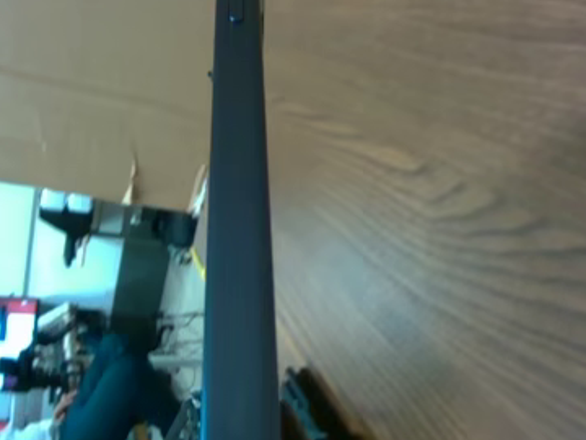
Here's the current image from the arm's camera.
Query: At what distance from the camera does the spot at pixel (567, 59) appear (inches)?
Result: The depth is 10.8 in.
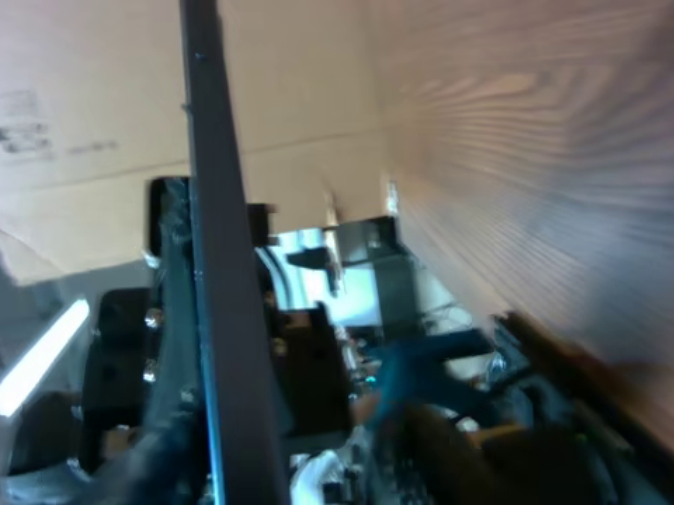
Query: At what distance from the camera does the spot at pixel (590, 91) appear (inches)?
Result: The depth is 10.3 in.
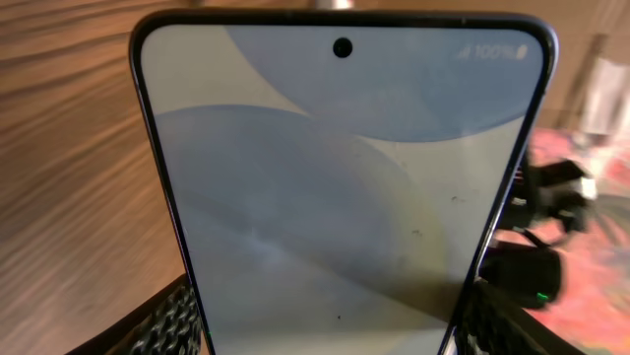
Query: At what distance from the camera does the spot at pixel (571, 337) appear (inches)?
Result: The depth is 50.2 in.
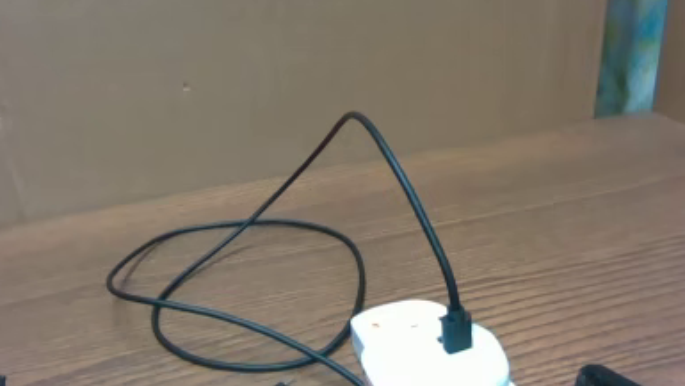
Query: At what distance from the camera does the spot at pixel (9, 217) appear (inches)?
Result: The depth is 22.8 in.
